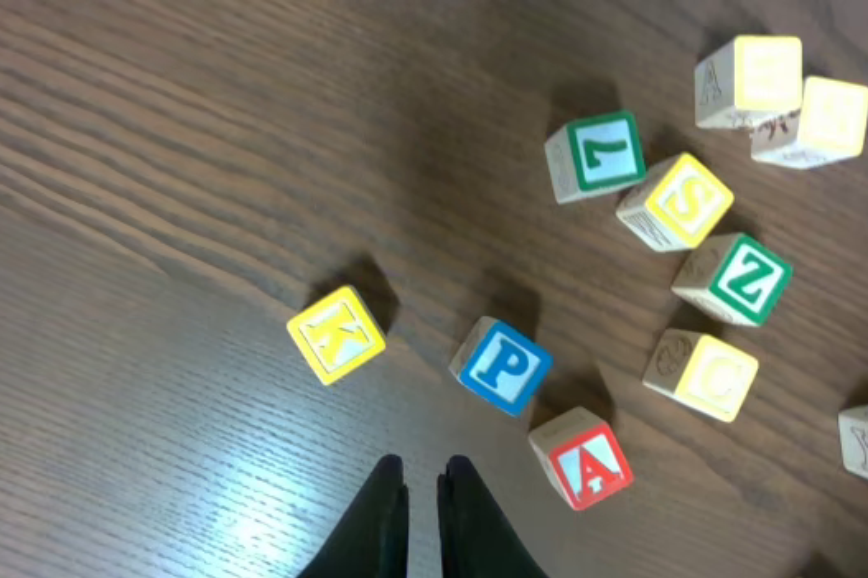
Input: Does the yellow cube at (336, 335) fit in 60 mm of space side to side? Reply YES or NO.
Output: YES
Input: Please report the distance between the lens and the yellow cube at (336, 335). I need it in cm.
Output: The depth is 21.5 cm.
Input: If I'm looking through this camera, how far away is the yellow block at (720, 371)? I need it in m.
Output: 0.228 m or so.
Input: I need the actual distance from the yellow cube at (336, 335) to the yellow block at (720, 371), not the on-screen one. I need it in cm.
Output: It's about 16.4 cm.
